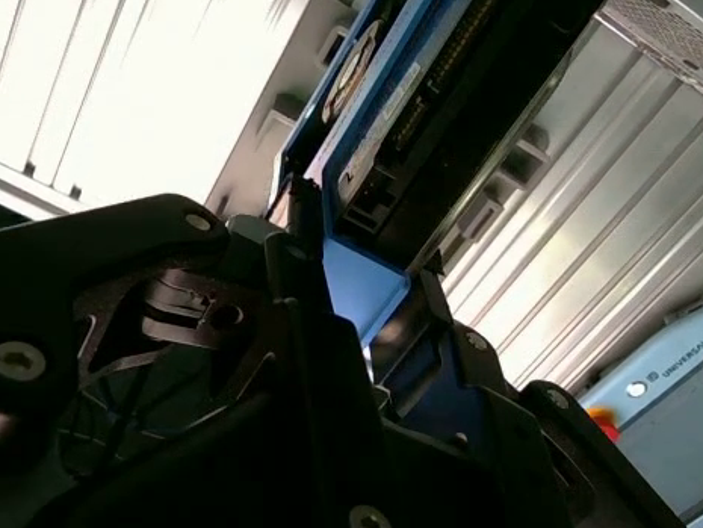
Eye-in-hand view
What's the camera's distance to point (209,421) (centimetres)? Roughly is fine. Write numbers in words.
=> Eight centimetres
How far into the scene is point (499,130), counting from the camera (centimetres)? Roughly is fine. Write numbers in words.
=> Thirteen centimetres
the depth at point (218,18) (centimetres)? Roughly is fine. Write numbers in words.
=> Forty-two centimetres
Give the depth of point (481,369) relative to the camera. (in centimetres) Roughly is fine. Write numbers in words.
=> Twelve centimetres
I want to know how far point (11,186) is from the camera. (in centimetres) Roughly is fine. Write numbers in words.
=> Forty-eight centimetres
